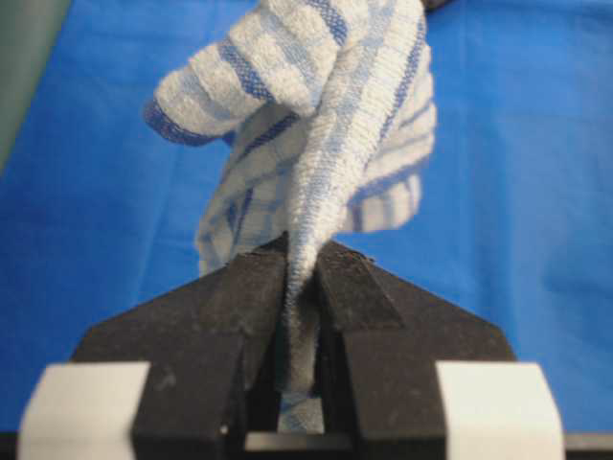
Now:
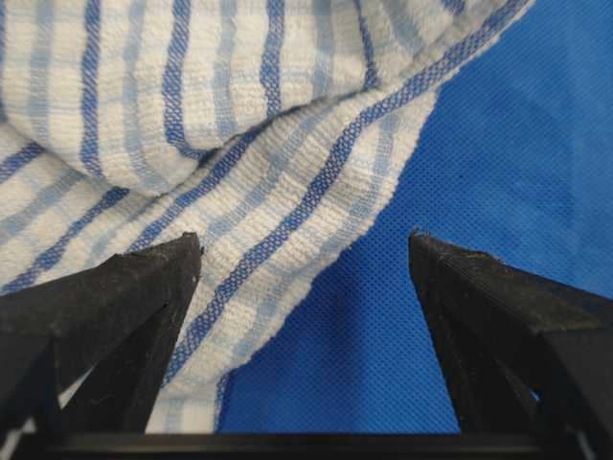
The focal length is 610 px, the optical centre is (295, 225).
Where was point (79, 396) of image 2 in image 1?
on the gripper
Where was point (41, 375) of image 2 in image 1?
on the gripper
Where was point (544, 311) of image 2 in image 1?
on the gripper
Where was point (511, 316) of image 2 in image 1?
on the gripper
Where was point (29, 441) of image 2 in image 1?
on the gripper
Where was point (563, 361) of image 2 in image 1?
on the gripper
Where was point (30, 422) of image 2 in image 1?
on the gripper
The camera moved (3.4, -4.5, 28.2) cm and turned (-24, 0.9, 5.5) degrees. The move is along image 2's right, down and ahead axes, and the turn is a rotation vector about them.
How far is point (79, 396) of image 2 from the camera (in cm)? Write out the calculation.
Same point in image 1: it moves with the camera, so can't triangulate
Estimated depth ≈ 12.7 cm
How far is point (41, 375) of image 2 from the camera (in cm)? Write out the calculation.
Same point in image 1: it moves with the camera, so can't triangulate
Estimated depth ≈ 8.9 cm
